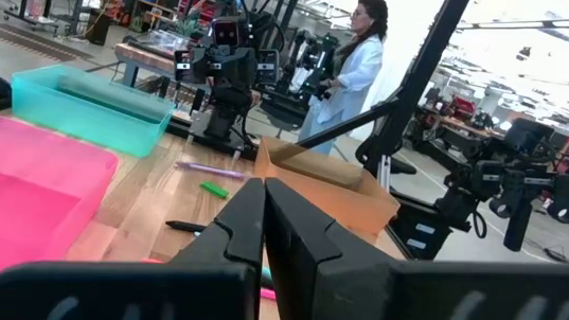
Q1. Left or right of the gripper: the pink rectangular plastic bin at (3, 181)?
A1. left

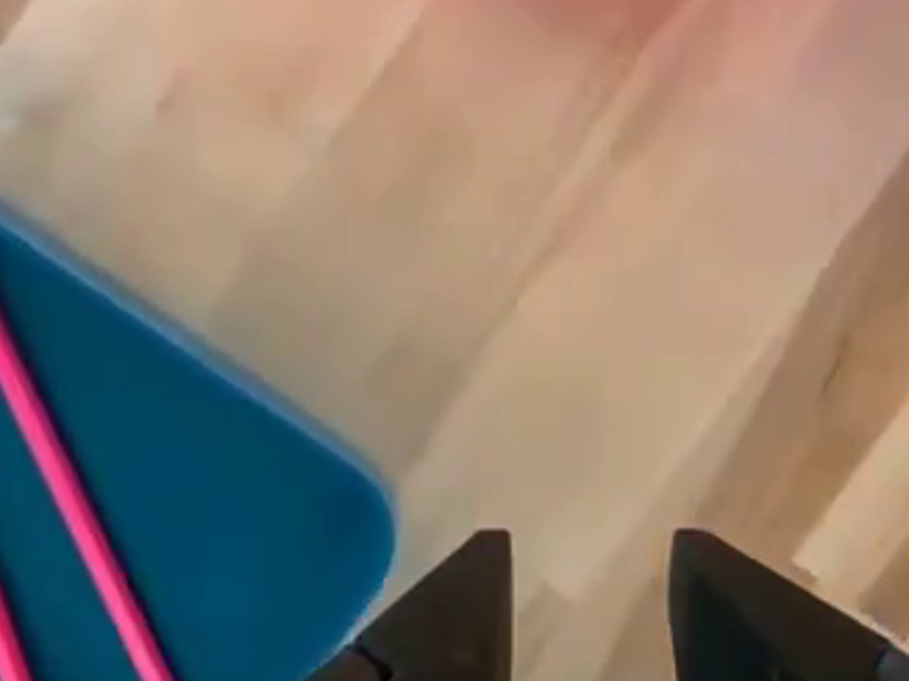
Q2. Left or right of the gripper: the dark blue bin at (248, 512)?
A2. left

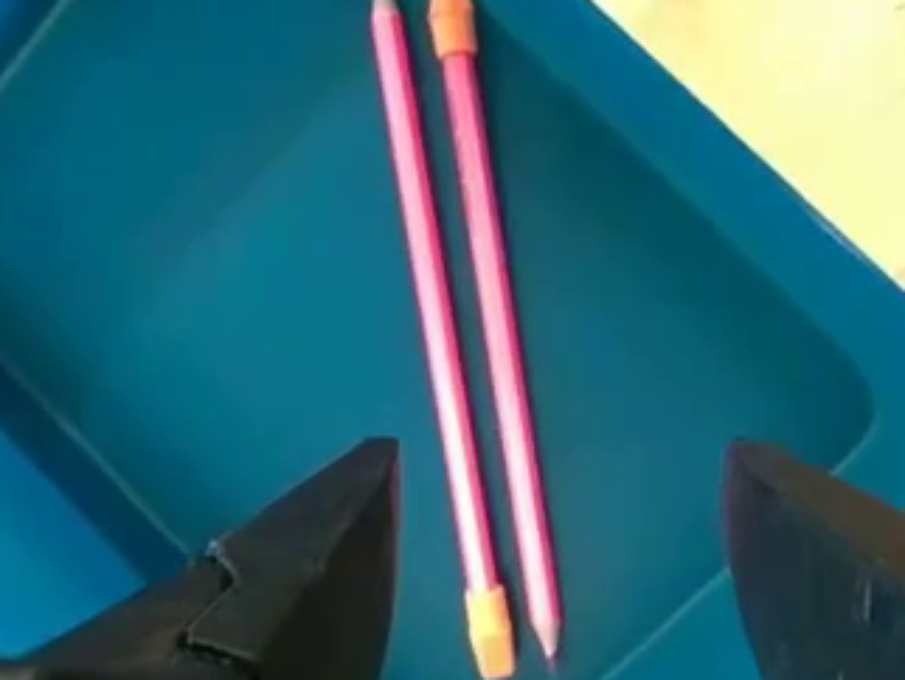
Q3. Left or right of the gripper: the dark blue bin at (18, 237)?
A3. left

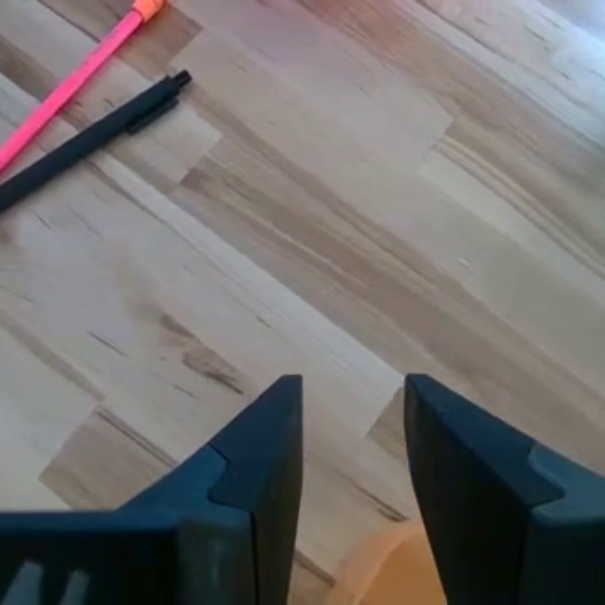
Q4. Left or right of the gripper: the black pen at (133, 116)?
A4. left

